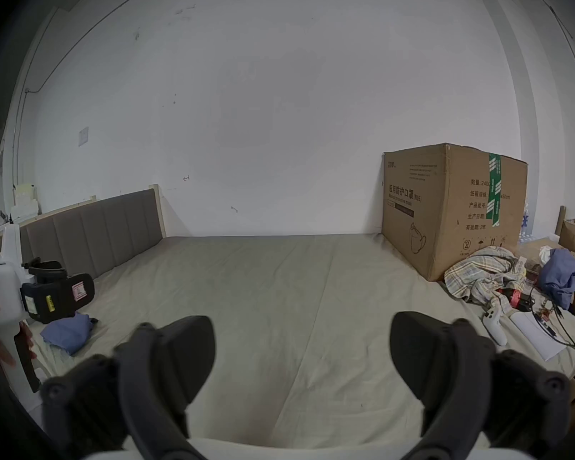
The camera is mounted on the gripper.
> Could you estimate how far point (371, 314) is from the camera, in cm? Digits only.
50.3
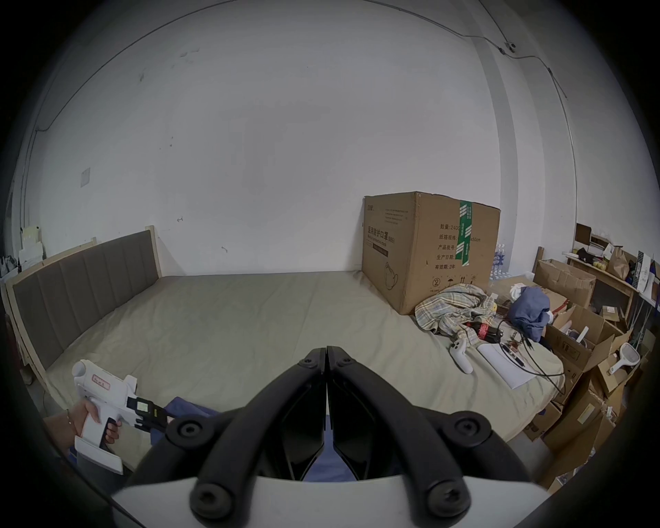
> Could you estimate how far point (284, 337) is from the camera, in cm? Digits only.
59.5
